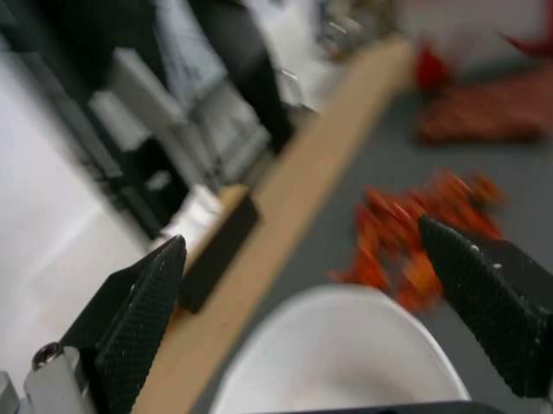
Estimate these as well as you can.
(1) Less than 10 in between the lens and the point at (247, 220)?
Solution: no
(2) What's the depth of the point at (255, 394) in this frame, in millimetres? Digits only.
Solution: 331
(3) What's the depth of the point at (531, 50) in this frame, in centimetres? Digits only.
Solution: 45.7
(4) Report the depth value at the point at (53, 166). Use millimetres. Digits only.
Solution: 518
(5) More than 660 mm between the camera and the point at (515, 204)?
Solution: no
